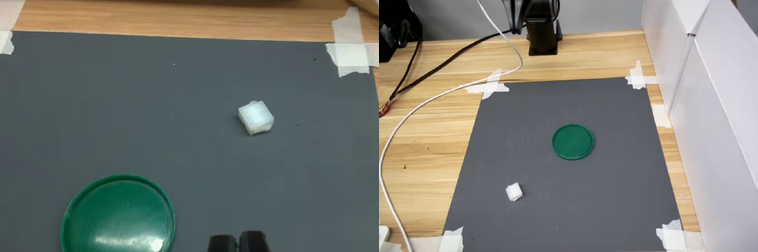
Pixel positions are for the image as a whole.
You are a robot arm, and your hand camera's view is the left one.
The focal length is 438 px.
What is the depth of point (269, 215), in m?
0.347
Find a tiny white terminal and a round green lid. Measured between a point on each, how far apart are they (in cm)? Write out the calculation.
Tiny white terminal: at (256, 117), depth ~ 38.3 cm
Round green lid: at (119, 228), depth ~ 33.9 cm
Difference in the image plane ~ 14.1 cm
Depth difference = 38.3 - 33.9 = 4.4 cm
Distance = sqrt(difference in the image plane**2 + depth difference**2) = sqrt(14.1**2 + 4.4**2) = 14.8 cm
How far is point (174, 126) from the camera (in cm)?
39.1
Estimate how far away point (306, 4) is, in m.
0.468
